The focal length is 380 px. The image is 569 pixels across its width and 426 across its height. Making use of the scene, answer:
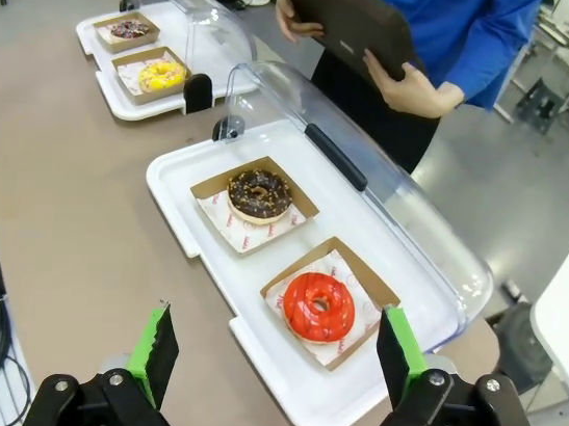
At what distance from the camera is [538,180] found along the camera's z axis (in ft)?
7.880

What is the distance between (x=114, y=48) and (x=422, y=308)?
796 mm

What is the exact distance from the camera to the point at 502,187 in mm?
2228

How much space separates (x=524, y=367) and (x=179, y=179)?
1.250m

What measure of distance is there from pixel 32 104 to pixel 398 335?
0.773 m

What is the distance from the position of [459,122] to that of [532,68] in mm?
2567

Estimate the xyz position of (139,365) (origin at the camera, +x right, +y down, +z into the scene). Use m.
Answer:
(-0.042, 0.045, 0.098)

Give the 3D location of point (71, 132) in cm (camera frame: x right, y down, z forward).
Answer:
(-37.7, -14.4, 58.3)

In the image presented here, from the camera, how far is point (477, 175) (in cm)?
223.6

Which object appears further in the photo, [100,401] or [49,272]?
[49,272]

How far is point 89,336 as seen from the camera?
15.79 inches

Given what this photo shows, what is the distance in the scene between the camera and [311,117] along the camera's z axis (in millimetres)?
414

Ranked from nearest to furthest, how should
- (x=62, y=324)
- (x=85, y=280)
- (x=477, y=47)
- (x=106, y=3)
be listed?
(x=62, y=324) < (x=85, y=280) < (x=477, y=47) < (x=106, y=3)

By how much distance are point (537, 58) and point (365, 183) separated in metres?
5.599

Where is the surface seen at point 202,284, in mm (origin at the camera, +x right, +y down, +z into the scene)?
(-106, 93, 474)

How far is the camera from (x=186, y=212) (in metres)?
0.521

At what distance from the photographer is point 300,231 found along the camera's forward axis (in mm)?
545

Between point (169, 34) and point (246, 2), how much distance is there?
2500 mm

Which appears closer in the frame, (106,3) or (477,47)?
(477,47)

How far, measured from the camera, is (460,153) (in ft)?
7.646

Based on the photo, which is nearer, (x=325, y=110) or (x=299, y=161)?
(x=325, y=110)

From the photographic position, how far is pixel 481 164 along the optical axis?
231.6 centimetres

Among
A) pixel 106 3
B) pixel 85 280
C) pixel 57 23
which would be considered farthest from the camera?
pixel 106 3
